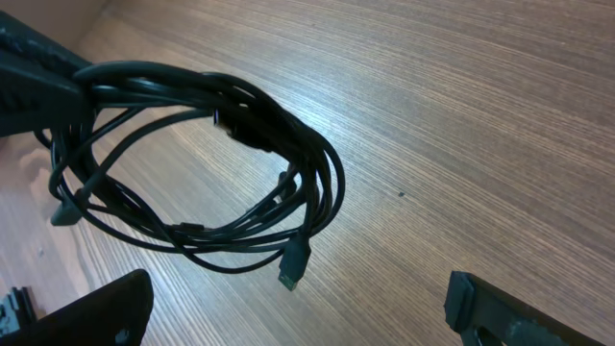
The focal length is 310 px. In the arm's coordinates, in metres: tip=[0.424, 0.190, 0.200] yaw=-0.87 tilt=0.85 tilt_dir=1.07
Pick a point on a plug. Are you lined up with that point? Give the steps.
Plug: pixel (298, 251)
Going straight down, the gripper lands at: (394, 286)
Offset right in the picture ≈ -0.028 m
Offset up in the picture ≈ 0.017 m
Picture right, in the arm's axes = (cos(yaw), sin(yaw)) = (cos(-0.87), sin(-0.87)) = (0.645, -0.764)
Picture up, in the arm's axes = (-sin(yaw), cos(yaw)) = (0.764, 0.645)
Move = offset right × picture right + offset up × picture up = -0.028 × (0.645, -0.764) + 0.017 × (0.764, 0.645) = (-0.005, 0.032) m
Goal = tip + move = (0.424, 0.190) + (-0.005, 0.032) = (0.419, 0.222) m
Distance to move = √((-0.005)² + 0.032²) = 0.032 m
Lined up (within 0.02 m)? 0.032 ≥ 0.02, so no
